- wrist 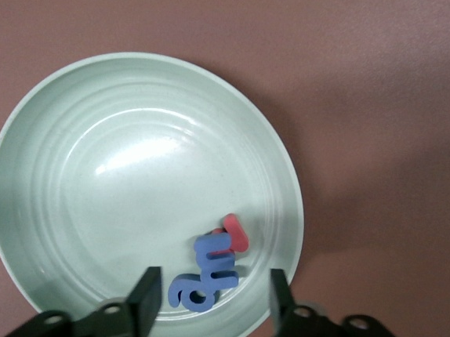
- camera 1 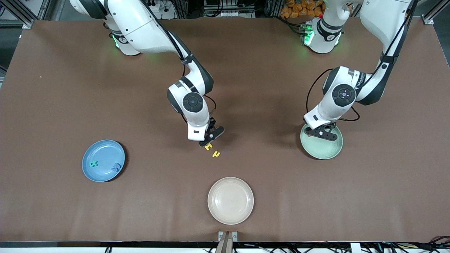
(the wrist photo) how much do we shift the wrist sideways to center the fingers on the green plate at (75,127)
0.094 meters to the left.

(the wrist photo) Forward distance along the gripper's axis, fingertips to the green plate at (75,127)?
0.042 meters.

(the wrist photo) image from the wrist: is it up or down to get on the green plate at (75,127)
Up.

